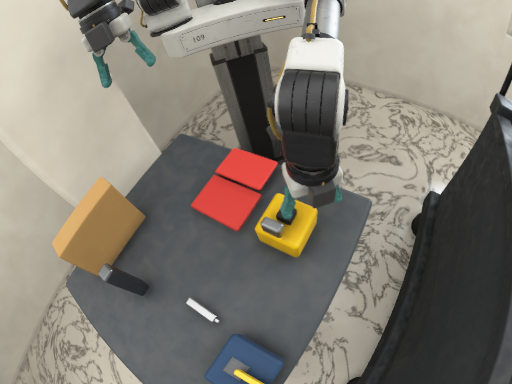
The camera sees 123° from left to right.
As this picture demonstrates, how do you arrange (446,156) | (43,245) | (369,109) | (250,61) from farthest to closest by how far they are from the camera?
1. (369,109)
2. (446,156)
3. (43,245)
4. (250,61)

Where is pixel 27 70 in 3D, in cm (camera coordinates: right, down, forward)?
(-52.9, -28.1, 31.7)

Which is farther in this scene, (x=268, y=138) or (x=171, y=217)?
(x=268, y=138)

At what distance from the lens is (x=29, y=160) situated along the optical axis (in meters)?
0.405

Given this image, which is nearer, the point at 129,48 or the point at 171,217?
the point at 171,217

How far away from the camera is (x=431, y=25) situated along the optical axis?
1124mm

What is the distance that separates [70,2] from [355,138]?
177.4cm

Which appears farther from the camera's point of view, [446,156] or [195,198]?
[446,156]

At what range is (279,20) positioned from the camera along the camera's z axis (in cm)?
50.3

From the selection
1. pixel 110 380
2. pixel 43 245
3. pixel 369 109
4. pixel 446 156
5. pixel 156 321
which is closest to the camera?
pixel 156 321

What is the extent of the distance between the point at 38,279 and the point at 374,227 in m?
2.380

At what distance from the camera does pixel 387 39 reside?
1452 millimetres

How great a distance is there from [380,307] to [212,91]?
2.284m

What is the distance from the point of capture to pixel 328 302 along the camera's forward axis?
38.6cm

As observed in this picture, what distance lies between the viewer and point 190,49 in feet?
1.700

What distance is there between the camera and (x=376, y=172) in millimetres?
1452

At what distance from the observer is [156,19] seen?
48.8cm

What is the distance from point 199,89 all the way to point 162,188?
177.5cm

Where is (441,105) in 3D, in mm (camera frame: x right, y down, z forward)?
(1658, -773, 1583)

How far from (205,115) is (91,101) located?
5.483ft

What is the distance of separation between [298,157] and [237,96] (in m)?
0.795

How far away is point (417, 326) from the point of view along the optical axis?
666 millimetres

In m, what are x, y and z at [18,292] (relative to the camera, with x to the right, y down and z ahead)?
(-1.763, 0.746, 1.022)
